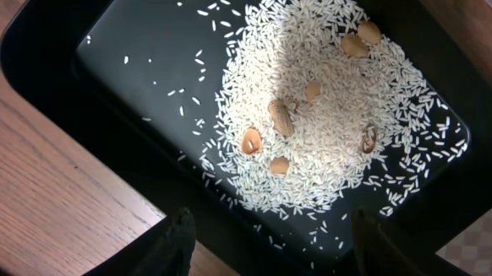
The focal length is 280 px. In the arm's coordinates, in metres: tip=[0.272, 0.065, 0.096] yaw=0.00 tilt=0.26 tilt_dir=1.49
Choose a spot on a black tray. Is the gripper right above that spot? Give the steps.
Black tray: at (45, 61)
Going straight down, the gripper lands at: (266, 144)
Gap right in the image ≈ -0.138 m
Gap up in the image ≈ 0.056 m
Image right, in the arm's axes = (cos(yaw), sin(yaw)) = (cos(0.00), sin(0.00)) = (1.000, 0.000)
Image up, in the arm's axes = (-sin(yaw), cos(yaw)) = (0.000, 1.000)
Move = gap right · image right + gap up · image up = -0.138 · (1.000, 0.000) + 0.056 · (0.000, 1.000) = (-0.138, 0.056) m
New position = tip + move = (0.272, 0.065) + (-0.138, 0.056) = (0.134, 0.121) m
Distance to move = √((-0.138)² + 0.056²) = 0.149 m
Lined up (within 0.02 m)? 0.149 ≥ 0.02, so no
